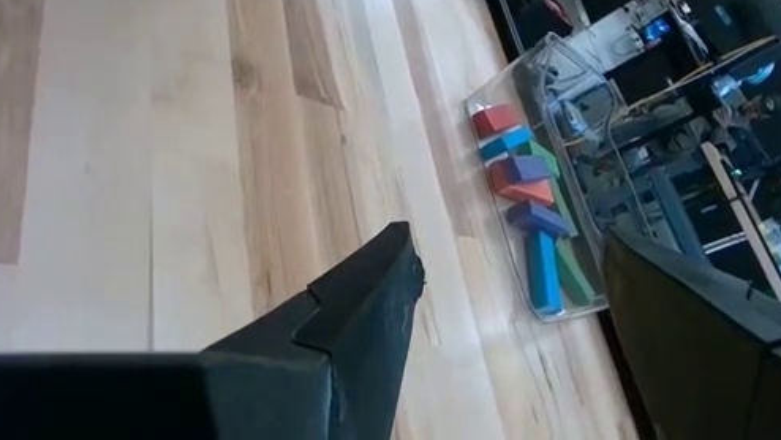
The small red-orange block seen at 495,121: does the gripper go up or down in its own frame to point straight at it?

down

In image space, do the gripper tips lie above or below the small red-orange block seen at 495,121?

below

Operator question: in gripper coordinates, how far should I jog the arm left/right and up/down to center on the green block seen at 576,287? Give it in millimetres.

right 94, down 242

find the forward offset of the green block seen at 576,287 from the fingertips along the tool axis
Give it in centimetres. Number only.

33.1

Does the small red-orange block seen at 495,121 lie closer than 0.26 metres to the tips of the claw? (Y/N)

N

